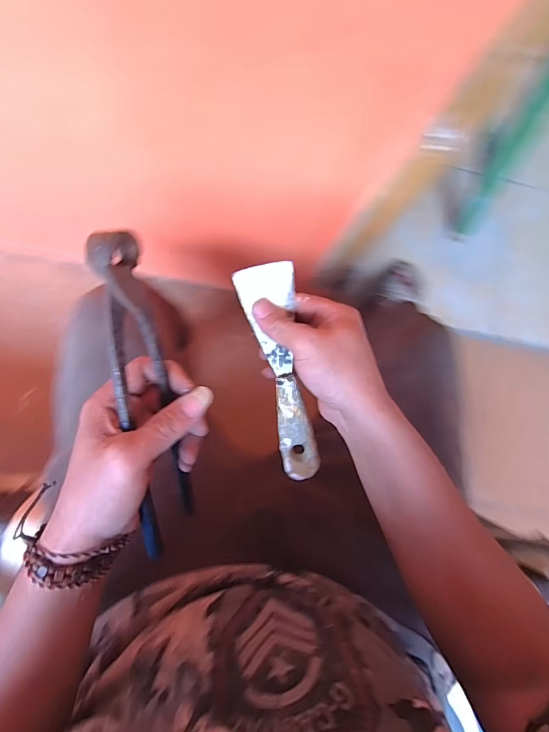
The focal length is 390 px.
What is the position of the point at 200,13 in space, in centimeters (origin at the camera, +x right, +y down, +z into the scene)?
(-16.4, -77.8, 85.7)

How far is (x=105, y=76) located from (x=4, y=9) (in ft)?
0.730

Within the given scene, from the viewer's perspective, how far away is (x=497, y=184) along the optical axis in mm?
794

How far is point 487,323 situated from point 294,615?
91.9 centimetres

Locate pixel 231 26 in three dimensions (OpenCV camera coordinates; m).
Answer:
(-0.095, -0.748, 0.858)

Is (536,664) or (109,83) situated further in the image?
(109,83)

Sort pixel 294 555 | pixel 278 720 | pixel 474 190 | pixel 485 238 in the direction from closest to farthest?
pixel 278 720 < pixel 294 555 < pixel 474 190 < pixel 485 238

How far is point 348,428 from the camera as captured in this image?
0.284 meters

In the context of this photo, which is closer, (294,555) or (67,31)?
(294,555)

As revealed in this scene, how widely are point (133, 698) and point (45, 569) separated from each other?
0.137 m

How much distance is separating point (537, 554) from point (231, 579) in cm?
49.7

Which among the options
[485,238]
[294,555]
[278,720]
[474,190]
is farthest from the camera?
[485,238]

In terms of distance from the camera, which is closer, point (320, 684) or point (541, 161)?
point (320, 684)

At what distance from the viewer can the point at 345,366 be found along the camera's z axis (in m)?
0.266

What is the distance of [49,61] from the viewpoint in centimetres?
84.6

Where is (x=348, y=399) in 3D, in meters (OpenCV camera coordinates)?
(0.051, 0.023, 0.268)

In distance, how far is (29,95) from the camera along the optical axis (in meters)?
0.852

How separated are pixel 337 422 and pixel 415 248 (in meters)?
0.889

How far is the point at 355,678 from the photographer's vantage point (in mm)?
238

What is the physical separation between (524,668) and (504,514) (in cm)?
80.0

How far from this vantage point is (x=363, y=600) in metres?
0.347

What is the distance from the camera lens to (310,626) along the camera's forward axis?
0.907 ft

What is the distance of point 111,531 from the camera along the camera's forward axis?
0.777 ft
